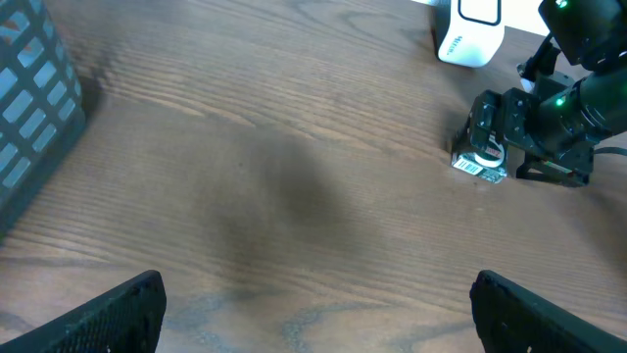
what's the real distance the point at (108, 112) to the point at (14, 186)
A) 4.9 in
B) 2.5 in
A) 4.9 in
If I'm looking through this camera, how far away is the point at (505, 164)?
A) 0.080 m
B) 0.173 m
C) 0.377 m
C) 0.377 m
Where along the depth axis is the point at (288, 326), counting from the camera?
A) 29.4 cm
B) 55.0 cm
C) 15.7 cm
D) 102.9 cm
A) 29.4 cm
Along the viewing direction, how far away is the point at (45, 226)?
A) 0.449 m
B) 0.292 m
B) 0.292 m
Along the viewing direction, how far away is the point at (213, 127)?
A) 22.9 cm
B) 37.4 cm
B) 37.4 cm
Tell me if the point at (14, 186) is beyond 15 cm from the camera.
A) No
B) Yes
B) Yes
